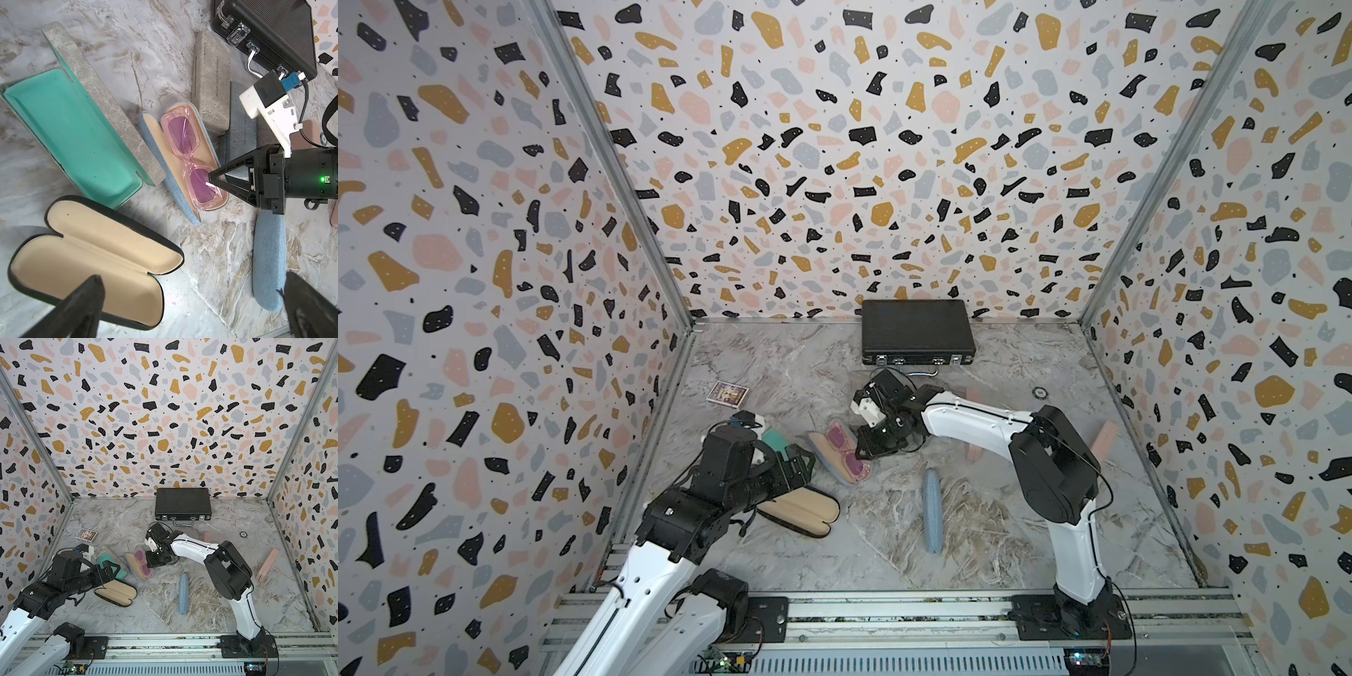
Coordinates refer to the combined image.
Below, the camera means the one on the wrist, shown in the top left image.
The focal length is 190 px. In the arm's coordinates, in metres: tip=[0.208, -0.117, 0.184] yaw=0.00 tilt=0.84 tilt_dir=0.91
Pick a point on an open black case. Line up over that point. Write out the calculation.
Open black case: pixel (95, 257)
Going straight down, the gripper lands at: (115, 238)
Gap right in the picture ≈ -0.021 m
Gap up in the picture ≈ -0.017 m
Picture right, in the arm's axes = (cos(yaw), sin(yaw)) = (cos(0.00), sin(0.00)) = (1.000, 0.000)
Picture up, in the arm's axes = (-sin(yaw), cos(yaw)) = (0.000, 1.000)
Move = gap right × picture right + gap up × picture up = -0.021 × (1.000, 0.000) + (-0.017) × (0.000, 1.000) = (-0.021, -0.017) m
Goal = tip + move = (0.208, -0.117) + (-0.021, -0.017) = (0.187, -0.134) m
Distance to move = √((-0.021)² + (-0.017)²) = 0.027 m
Lined up before moving (within 0.02 m)? 0.027 ≥ 0.02, so no
